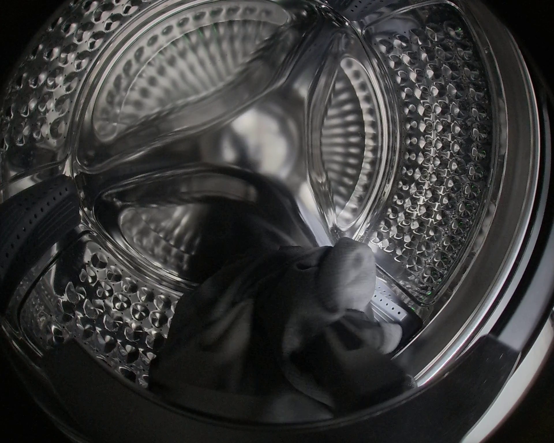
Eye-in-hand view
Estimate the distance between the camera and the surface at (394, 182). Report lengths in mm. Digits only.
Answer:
231
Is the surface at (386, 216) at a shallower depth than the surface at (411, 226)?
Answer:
No
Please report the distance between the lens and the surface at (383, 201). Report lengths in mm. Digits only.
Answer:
253
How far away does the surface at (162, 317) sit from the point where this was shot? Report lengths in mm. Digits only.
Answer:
153
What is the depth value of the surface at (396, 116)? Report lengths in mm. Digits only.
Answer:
182
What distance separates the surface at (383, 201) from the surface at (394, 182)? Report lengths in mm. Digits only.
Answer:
43
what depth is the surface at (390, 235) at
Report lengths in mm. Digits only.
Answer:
230
